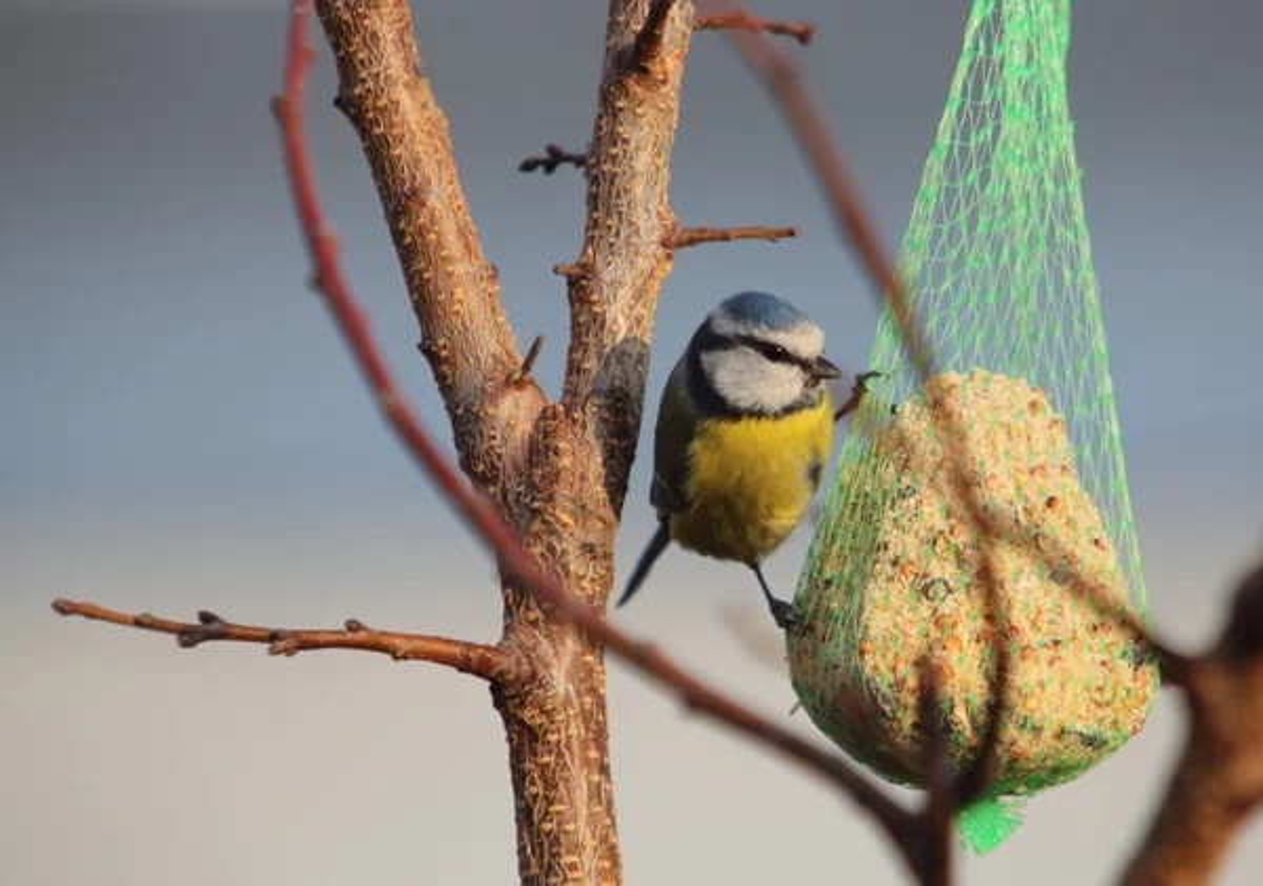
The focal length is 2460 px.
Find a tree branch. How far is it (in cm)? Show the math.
Location: (310, 642)
Opposite edges: (53, 609), (529, 668)
Size in pixels = √((529 - 53)² + (668 - 609)²) = 480 px
True size ≈ 9.8 cm
Distance from the camera = focal length × true size / size in pixels = 2460 × 9.8 / 480 = 50.2 cm
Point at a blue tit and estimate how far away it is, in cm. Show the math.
Location: (742, 436)
Opposite edges: (716, 558), (775, 297)
Size in pixels = √((775 - 716)² + (558 - 297)²) = 268 px
True size ≈ 7.5 cm
Distance from the camera = focal length × true size / size in pixels = 2460 × 7.5 / 268 = 68.8 cm
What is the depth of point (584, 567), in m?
0.55
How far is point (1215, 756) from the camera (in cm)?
32.7
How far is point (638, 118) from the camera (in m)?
0.58
